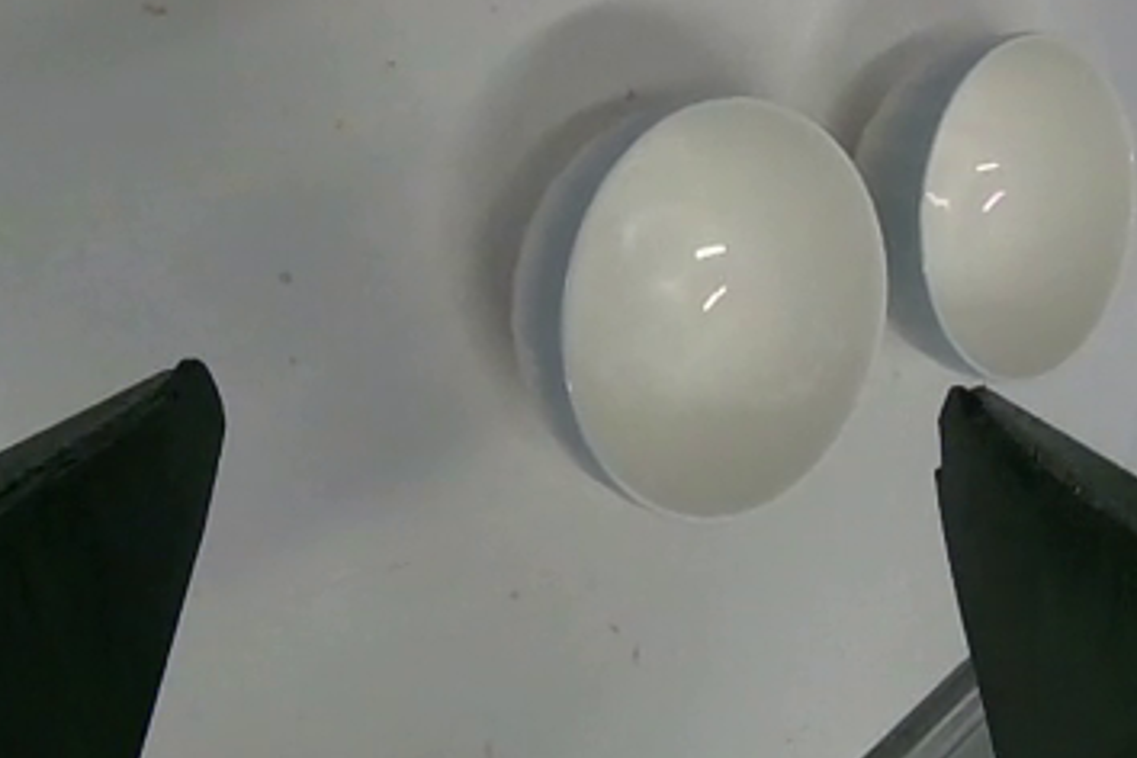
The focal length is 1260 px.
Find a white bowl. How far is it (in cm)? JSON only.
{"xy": [705, 258], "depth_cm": 39.7}
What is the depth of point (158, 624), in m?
0.13
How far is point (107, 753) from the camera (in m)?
0.12
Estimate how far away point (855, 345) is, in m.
0.38
